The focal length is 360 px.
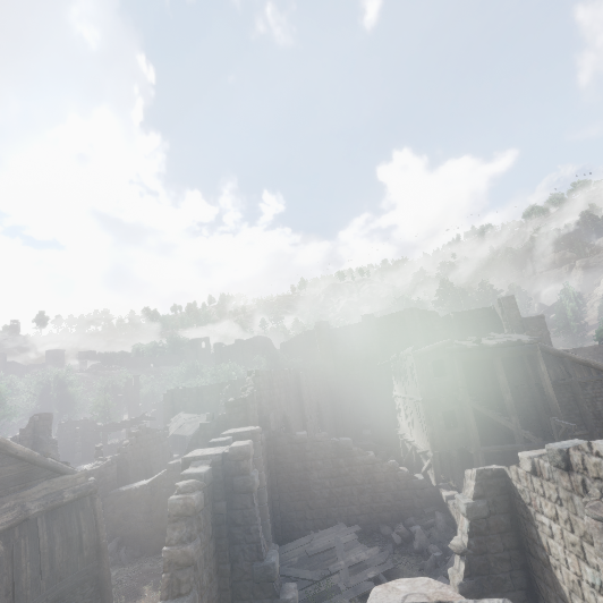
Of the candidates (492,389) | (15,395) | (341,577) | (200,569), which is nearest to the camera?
(200,569)

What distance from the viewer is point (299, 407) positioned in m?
27.7

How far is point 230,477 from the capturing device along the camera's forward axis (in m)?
11.5

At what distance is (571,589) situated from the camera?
8440 mm

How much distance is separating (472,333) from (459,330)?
1.60m

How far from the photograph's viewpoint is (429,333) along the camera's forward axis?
1413 inches

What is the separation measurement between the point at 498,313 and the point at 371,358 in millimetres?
17086

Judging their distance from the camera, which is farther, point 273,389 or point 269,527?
point 273,389

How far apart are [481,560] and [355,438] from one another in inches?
1042

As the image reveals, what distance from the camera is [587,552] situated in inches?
302

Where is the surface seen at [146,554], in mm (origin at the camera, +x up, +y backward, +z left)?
(-13517, -19378, 8212)

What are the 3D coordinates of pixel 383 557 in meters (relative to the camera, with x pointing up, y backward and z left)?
(-10.82, -15.47, -3.46)

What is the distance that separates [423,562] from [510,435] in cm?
987

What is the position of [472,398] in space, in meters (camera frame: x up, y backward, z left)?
(-5.48, -20.41, -9.52)

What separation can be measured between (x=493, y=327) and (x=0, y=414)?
5834 cm

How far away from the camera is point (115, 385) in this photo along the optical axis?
243ft

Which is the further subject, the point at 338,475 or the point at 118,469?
the point at 118,469

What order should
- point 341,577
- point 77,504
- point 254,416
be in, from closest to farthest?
point 77,504 < point 341,577 < point 254,416

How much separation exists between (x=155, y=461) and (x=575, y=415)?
89.5 ft

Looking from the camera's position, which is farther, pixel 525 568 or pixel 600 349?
pixel 600 349

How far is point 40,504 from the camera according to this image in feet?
35.1

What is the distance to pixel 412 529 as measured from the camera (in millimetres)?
17466

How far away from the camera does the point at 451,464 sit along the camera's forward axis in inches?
940
